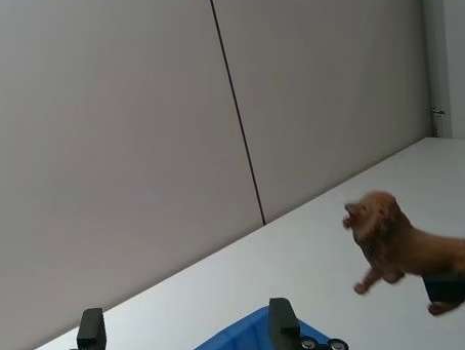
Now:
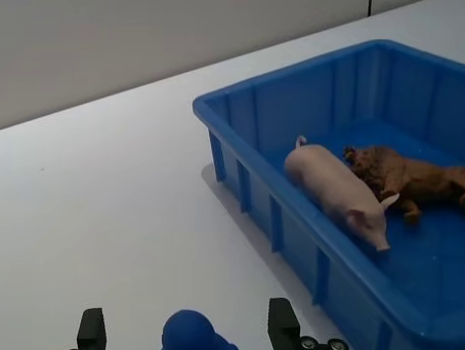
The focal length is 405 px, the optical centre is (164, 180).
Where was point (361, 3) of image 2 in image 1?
[255, 217]
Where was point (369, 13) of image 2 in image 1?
[264, 222]
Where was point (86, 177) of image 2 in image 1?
out of view
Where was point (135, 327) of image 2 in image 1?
out of view
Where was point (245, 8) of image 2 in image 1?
[152, 244]
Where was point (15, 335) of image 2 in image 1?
out of view
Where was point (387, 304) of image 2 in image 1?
out of view
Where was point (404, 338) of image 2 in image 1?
out of view
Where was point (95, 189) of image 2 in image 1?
out of view
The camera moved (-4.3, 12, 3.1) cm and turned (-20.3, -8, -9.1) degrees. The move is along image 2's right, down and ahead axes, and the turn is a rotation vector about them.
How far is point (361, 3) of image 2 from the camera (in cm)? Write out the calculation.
Same point in image 1: (255, 217)
Lens distortion: small
With the camera's turn undone = (255, 217) rotated by (20.3, 8, 9.1) degrees = (325, 90)
Disparity in y = 90 - 3 = 87 px
Pixels from centre = 90 - 180 = -90 px
Depth = (focal length · move down - pixels from centre · move ahead) / disparity = (405 · 12 - (-90) · 3.1) / 87 = (4860 - (-279)) / 87 = 5139 / 87 = 59.1 cm
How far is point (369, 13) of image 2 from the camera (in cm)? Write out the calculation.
Same point in image 1: (264, 222)
Lens distortion: small
With the camera's turn undone = (264, 222) rotated by (20.3, 8, 9.1) degrees = (333, 97)
Disparity in y = 97 - 13 = 84 px
Pixels from centre = 97 - 180 = -83 px
Depth = (focal length · move down - pixels from centre · move ahead) / disparity = (405 · 12 - (-83) · 3.1) / 84 = (4860 - (-257.3)) / 84 = 5117.3 / 84 = 60.9 cm
